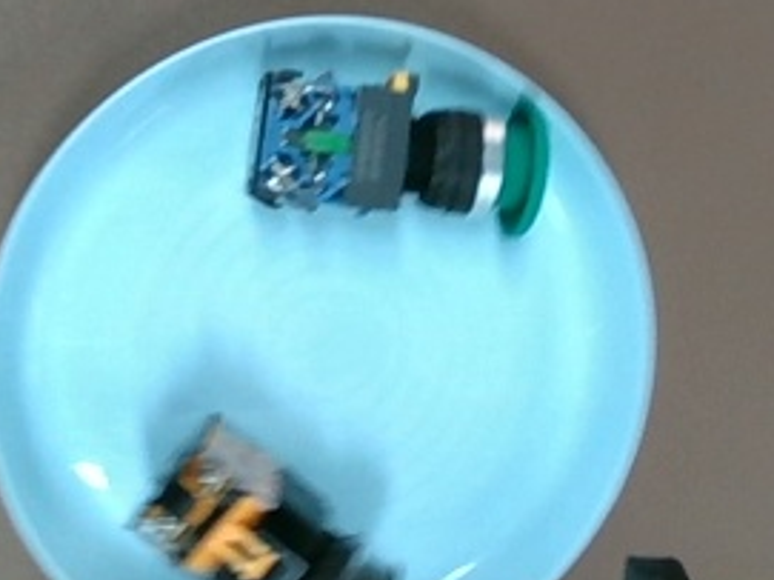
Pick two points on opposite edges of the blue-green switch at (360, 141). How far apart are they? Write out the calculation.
Physical span ≈ 7.6 cm
Edges: (259, 128), (548, 165)
Span in the image = √((548 - 259)² + (165 - 128)²) = 291 px
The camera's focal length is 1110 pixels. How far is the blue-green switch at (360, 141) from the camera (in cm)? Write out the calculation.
Distance from the camera = focal length × physical span / span in the image = 1110 × 7.6 / 291 = 29.0 cm
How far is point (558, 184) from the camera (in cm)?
31.6
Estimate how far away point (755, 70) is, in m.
0.338
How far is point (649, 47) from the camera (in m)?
0.330
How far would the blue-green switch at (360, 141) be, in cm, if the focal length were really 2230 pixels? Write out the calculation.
Distance from the camera = focal length × physical span / span in the image = 2230 × 7.6 / 291 = 58.2 cm
